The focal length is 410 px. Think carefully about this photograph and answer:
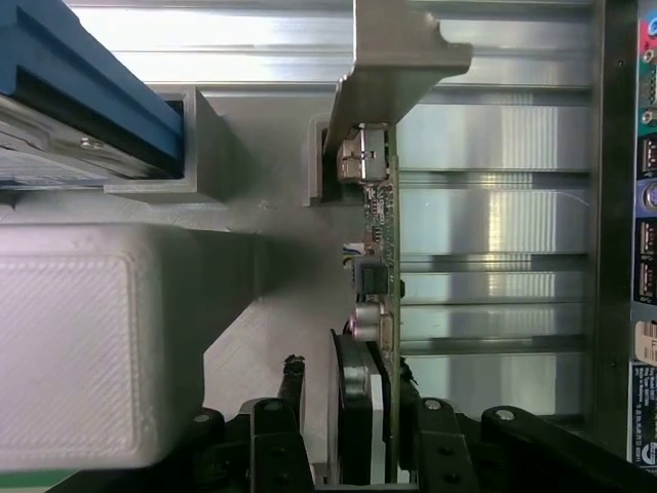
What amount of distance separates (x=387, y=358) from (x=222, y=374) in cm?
10.1

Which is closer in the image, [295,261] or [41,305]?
[41,305]

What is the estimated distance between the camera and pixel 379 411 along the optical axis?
0.11 meters

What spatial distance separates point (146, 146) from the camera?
11.9 cm

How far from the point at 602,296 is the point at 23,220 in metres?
0.26

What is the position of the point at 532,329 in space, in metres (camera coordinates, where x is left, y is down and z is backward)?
(-0.099, 0.038, -0.194)

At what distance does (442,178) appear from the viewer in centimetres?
19.1

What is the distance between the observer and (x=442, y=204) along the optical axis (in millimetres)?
191

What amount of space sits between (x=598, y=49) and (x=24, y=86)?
0.21 meters

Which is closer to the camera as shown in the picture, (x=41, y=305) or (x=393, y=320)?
(x=41, y=305)

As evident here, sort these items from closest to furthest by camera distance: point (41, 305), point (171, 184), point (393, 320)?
point (41, 305), point (393, 320), point (171, 184)

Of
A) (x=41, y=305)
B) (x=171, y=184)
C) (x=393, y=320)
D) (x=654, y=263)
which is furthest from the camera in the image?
(x=654, y=263)

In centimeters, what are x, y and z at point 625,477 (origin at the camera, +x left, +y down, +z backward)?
(-5.6, 4.2, -7.5)

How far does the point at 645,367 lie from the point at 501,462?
0.14 meters

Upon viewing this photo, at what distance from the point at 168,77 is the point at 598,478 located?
20.7 centimetres

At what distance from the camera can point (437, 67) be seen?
65mm

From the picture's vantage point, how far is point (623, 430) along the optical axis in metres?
0.18

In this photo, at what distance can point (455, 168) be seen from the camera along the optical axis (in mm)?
191

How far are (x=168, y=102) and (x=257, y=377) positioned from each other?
0.399 ft

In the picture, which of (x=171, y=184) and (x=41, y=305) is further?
(x=171, y=184)

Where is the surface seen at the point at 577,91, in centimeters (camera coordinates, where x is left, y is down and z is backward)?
(-11.9, -7.6, -19.0)

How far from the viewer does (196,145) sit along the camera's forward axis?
0.14 meters

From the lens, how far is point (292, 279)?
185mm
